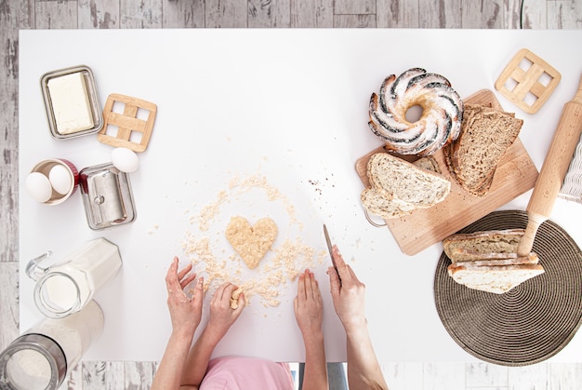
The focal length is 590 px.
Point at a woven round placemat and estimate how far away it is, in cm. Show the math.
Pixel: (522, 305)
Edge pixels: (456, 341), (581, 257)
Size in pixels = √((581 − 456)² + (341 − 257)²) = 151 px
Actual size ≈ 34.6 cm
Distance = focal length × actual size ÷ size in pixels = 590 × 34.6 ÷ 151 = 135.2 cm
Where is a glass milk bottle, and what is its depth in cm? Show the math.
Pixel: (73, 277)
Edge pixels: (34, 302), (118, 249)
Size in pixels = √((118 − 34)² + (302 − 249)²) = 99 px
Actual size ≈ 20.3 cm
Distance = focal length × actual size ÷ size in pixels = 590 × 20.3 ÷ 99 = 121.0 cm
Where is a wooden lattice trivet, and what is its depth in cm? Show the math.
Pixel: (528, 81)
Edge pixels: (496, 86), (561, 77)
Size in pixels = √((561 − 496)² + (86 − 77)²) = 66 px
Actual size ≈ 14.9 cm
Distance = focal length × actual size ÷ size in pixels = 590 × 14.9 ÷ 66 = 133.2 cm
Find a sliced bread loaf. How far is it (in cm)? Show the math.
Pixel: (495, 276)
Edge pixels: (451, 276), (543, 272)
Size in pixels = √((543 − 451)² + (276 − 272)²) = 92 px
Actual size ≈ 20.5 cm
Distance = focal length × actual size ÷ size in pixels = 590 × 20.5 ÷ 92 = 131.5 cm
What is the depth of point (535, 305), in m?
1.357
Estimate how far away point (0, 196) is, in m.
1.805
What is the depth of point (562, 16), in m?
1.805
